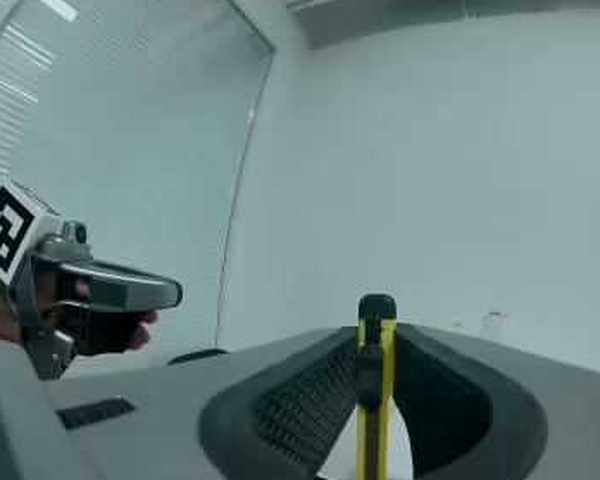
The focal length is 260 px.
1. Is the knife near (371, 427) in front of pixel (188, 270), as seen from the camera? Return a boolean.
true
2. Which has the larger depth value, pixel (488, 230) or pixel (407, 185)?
pixel (407, 185)
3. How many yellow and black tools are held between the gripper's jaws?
Just one
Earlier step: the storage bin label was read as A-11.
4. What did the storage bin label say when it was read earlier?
The storage bin label said A-11.
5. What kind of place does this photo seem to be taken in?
It is an indoor room with plain pale walls and window blinds.
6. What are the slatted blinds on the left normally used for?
Blocking light and giving privacy
